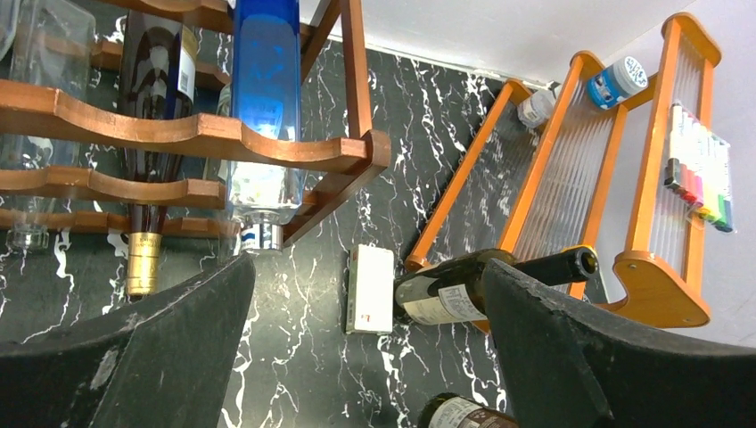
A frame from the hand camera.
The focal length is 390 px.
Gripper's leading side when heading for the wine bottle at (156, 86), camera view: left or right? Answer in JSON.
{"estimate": "left"}
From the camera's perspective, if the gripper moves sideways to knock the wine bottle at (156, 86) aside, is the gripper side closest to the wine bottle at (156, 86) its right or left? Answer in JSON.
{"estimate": "left"}
